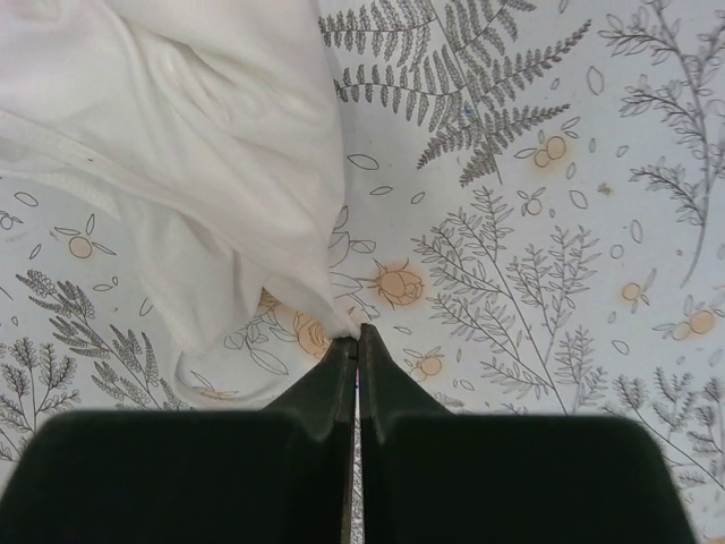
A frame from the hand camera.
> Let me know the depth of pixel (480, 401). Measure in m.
0.221
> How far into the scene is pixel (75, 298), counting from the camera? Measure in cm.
18.9
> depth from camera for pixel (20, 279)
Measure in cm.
18.4
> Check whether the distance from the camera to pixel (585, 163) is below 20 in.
yes
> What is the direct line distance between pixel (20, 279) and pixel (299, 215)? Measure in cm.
12.4
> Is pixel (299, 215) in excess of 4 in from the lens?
yes
